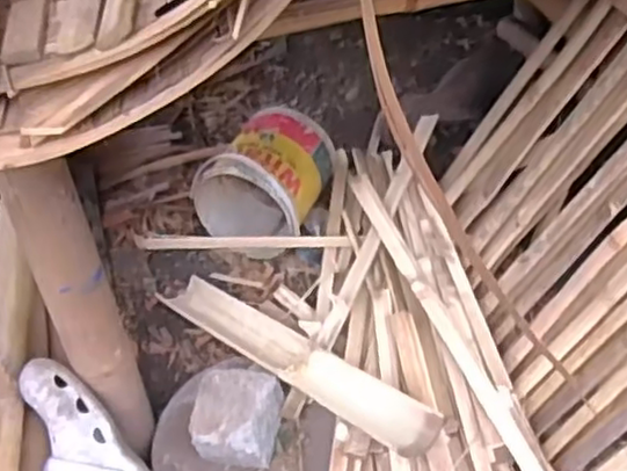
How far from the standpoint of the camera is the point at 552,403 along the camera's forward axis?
0.933 metres

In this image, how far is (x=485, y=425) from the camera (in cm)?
91.3

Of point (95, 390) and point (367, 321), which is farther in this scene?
point (367, 321)

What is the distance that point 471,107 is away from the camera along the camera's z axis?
1331mm

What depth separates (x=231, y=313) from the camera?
1135mm

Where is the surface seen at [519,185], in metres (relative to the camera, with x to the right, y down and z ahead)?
(0.269, -0.066, 1.017)

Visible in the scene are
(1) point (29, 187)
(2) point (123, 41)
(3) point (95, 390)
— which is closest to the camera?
(2) point (123, 41)

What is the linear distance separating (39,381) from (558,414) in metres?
0.611

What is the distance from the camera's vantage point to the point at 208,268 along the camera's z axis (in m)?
1.264

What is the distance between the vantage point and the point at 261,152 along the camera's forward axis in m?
1.184

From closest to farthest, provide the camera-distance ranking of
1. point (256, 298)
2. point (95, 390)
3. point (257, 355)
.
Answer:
point (95, 390) → point (257, 355) → point (256, 298)

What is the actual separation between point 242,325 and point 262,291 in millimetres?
107

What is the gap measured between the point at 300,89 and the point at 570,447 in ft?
3.111

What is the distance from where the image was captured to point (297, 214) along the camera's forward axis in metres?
1.205

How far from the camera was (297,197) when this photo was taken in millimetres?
1213

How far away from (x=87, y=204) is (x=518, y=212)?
0.744 metres

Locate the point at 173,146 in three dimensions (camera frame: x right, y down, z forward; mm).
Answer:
(-264, -166, 1451)

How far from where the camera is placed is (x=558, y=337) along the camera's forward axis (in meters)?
0.905

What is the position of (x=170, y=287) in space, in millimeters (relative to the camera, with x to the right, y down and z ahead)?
(-229, 83, 1233)

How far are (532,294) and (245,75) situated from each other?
915 mm

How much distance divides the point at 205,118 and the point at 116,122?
3.647ft

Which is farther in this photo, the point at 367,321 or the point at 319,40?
the point at 319,40

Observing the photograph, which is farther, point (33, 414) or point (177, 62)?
point (33, 414)
